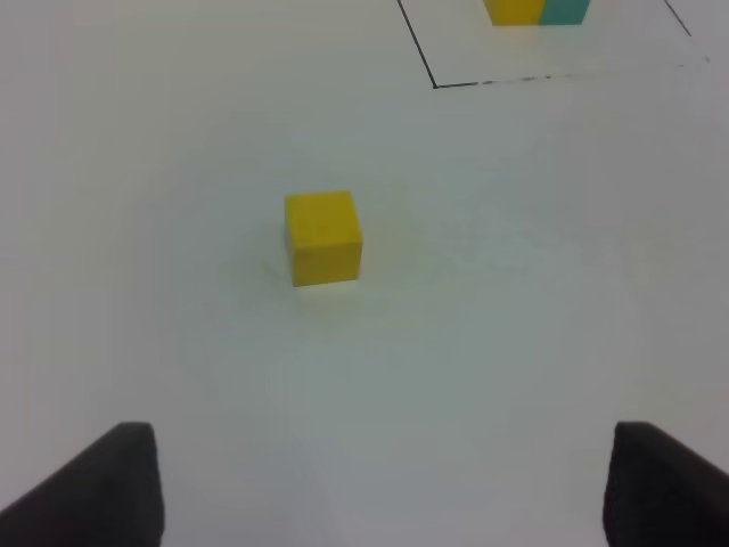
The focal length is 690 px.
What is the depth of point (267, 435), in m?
0.352
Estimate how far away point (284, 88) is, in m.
0.495
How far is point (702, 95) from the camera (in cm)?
53.4
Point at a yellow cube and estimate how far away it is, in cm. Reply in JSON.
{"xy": [322, 225], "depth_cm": 38.3}
